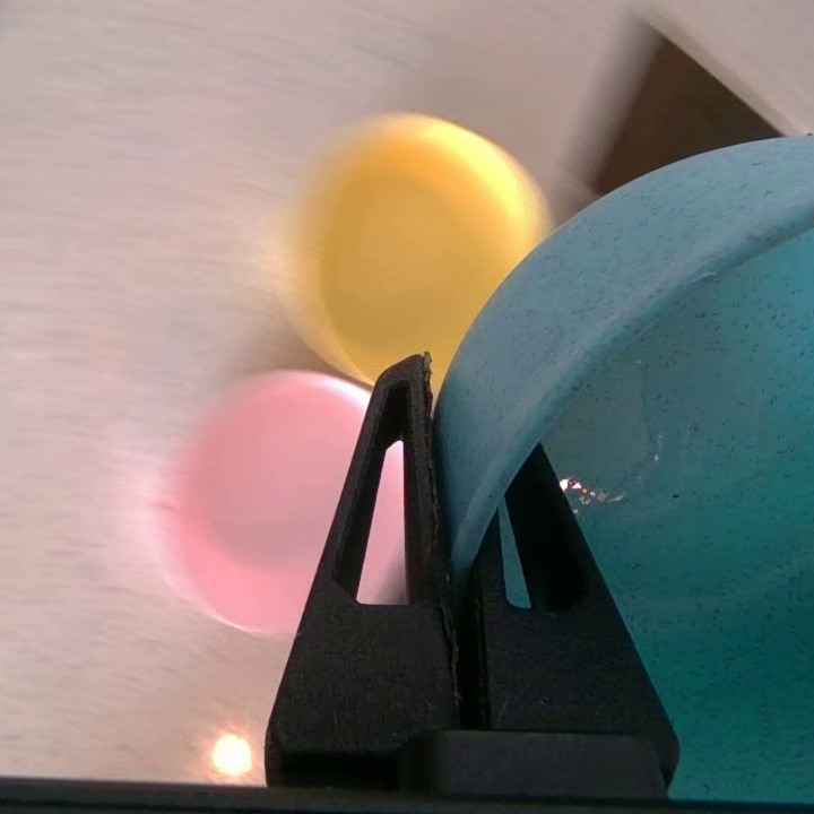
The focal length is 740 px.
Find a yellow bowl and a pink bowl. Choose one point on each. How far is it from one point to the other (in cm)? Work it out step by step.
Yellow bowl: at (423, 216), depth ~ 36.3 cm
Pink bowl: at (257, 478), depth ~ 35.2 cm
Offset across the image ~ 15.2 cm
Depth offset = 36.3 - 35.2 = 1.1 cm
Total distance = sqrt(offset across the image**2 + depth offset**2) = sqrt(15.2**2 + 1.1**2) = 15.2 cm
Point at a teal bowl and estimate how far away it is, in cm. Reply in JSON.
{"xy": [774, 346], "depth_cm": 14.2}
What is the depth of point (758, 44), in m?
0.44
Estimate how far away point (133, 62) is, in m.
0.31
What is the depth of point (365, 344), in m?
0.34
